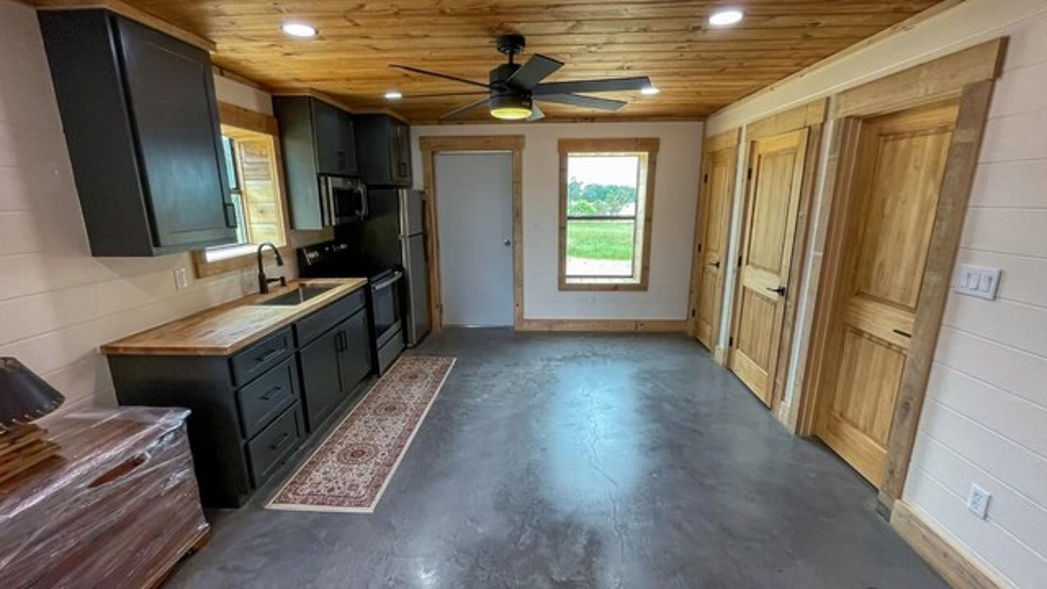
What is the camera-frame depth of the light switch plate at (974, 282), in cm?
171.9
